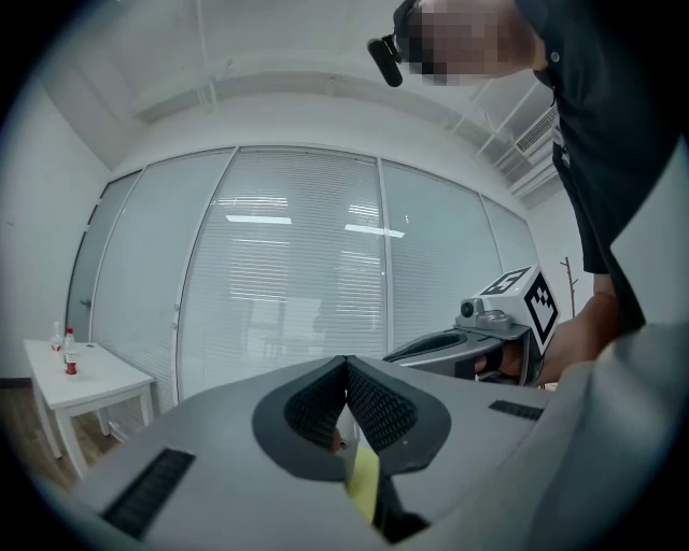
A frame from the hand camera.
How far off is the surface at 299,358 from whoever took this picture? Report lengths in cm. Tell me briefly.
The depth is 67.6 cm.
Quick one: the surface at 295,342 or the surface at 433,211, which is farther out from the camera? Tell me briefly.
Looks like the surface at 433,211.
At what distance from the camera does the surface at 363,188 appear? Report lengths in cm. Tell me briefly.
97.2 cm.
